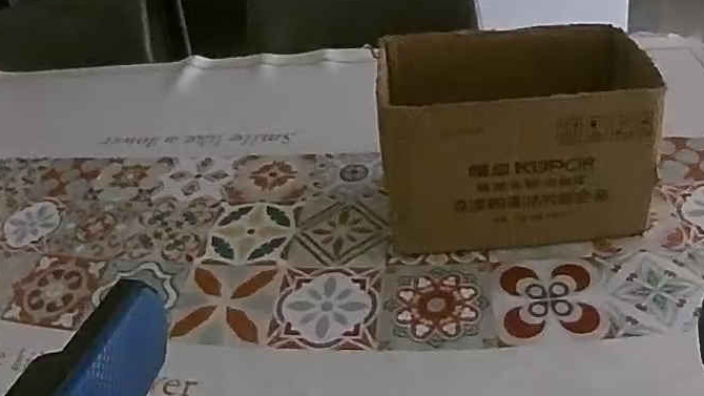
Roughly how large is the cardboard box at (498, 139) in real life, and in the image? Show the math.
Real size ≈ 22.6 cm
Endpoints: (380, 145), (660, 131)
Size in the image = √((660 - 380)² + (145 - 131)²) = 280 px
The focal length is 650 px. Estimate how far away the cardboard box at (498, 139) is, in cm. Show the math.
Distance = focal length × real size / size in the image = 650 × 22.6 / 280 = 52.5 cm
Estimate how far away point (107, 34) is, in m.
1.010
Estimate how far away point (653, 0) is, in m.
3.284
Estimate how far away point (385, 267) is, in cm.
54.8
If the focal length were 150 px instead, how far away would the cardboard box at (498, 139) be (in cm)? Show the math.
Distance = focal length × real size / size in the image = 150 × 22.6 / 280 = 12.1 cm
